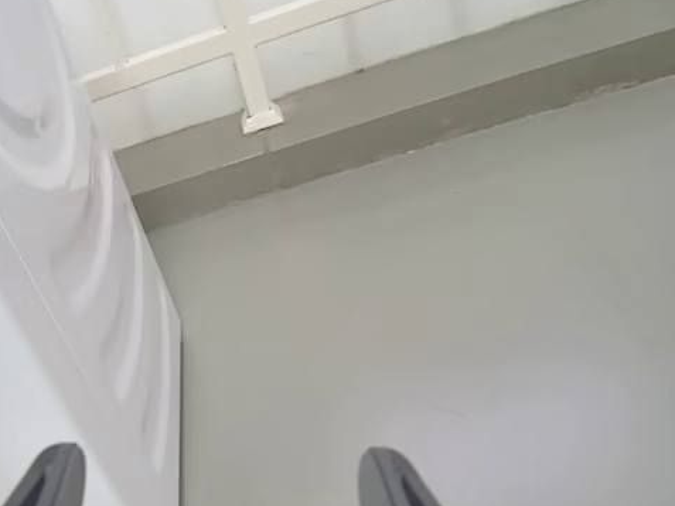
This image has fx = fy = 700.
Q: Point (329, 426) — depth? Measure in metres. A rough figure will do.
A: around 0.64 m
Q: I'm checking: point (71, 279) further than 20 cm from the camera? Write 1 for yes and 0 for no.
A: 1
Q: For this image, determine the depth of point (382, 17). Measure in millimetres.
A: around 1158 mm
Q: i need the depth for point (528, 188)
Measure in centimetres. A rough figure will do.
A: around 91 cm
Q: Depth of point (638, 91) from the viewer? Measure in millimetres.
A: around 1061 mm
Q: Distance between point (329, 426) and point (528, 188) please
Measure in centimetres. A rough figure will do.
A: around 43 cm
